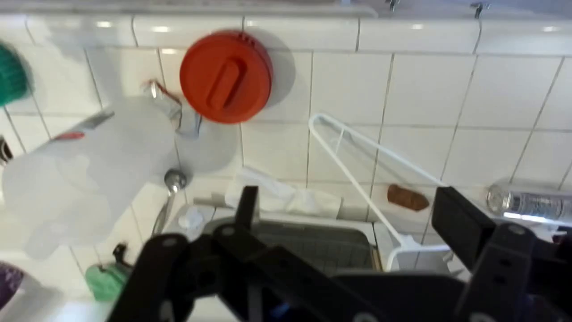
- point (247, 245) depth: 11 centimeters.
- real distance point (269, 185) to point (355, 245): 18 centimeters.
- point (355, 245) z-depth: 57 centimeters.
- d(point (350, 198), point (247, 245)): 51 centimeters.
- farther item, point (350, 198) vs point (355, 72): Point (350, 198).
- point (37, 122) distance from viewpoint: 57 centimeters.
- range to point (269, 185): 59 centimeters.
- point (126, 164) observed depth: 42 centimeters.
